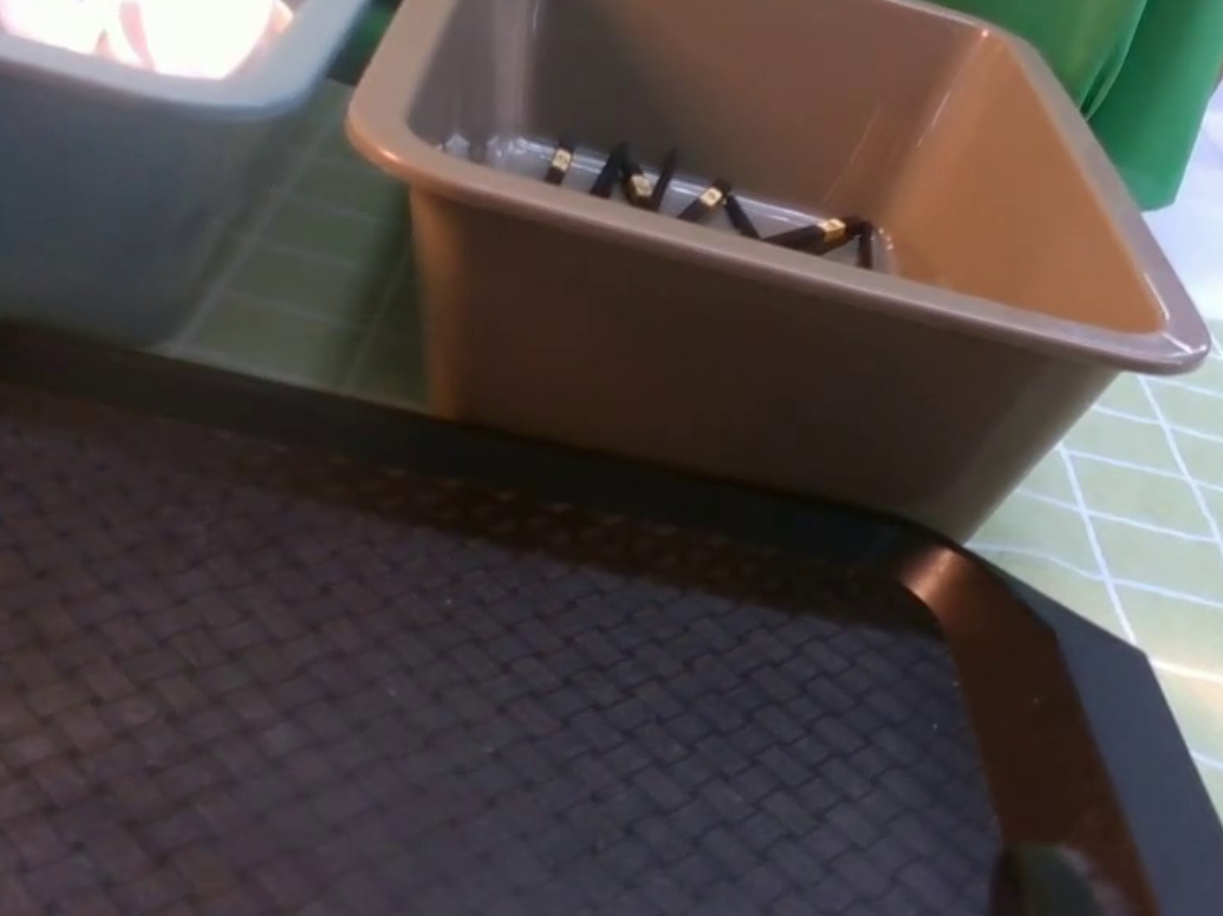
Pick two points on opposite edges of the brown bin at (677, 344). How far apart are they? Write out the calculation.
True size: about 22.4 cm
Edge pixels: (349, 126), (1206, 330)
Apparent size = sqrt((1206 - 349)^2 + (330 - 126)^2) = 881 px
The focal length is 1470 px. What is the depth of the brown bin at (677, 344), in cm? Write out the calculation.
Distance from the camera = focal length * true size / apparent size = 1470 * 22.4 / 881 = 37.4 cm
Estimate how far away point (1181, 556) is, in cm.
47.7
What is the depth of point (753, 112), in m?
0.603
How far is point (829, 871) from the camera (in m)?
0.315
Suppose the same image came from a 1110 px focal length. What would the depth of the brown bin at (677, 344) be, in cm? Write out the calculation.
Distance from the camera = focal length * true size / apparent size = 1110 * 22.4 / 881 = 28.2 cm
